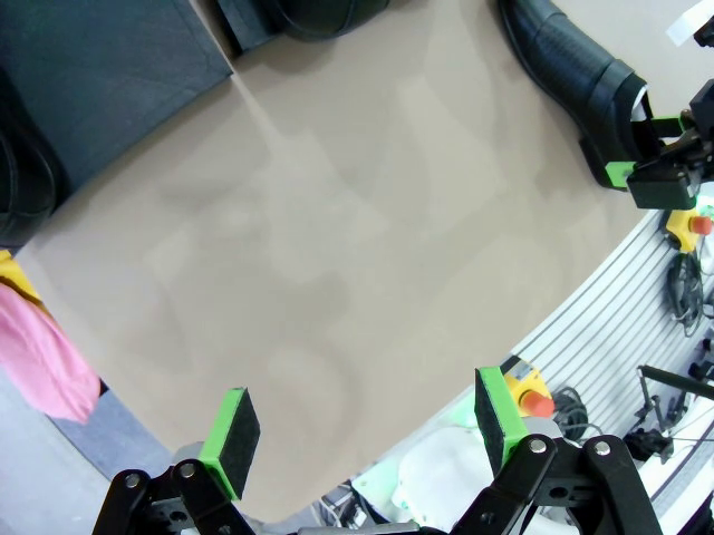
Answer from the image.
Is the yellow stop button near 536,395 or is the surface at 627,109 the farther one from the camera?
Between the surface at 627,109 and the yellow stop button near 536,395, the one that lies farther from the camera is the yellow stop button near 536,395.
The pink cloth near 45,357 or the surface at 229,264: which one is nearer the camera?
Of the pink cloth near 45,357 and the surface at 229,264, the camera is closer to the surface at 229,264.
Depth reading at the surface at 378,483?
From where the picture was taken, the surface at 378,483 is about 21.5 inches away.
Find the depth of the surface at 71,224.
Along the camera's viewing axis, the surface at 71,224 is 11.1 inches out.
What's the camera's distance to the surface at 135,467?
The scene depth at the surface at 135,467 is 47.9 inches.
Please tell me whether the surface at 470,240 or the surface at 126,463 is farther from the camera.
Checking the surface at 470,240 against the surface at 126,463, the farther from the camera turns out to be the surface at 126,463.
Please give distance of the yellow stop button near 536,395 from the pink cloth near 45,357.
In the real scene, the yellow stop button near 536,395 and the pink cloth near 45,357 are separated by 36.5 inches, point to point.
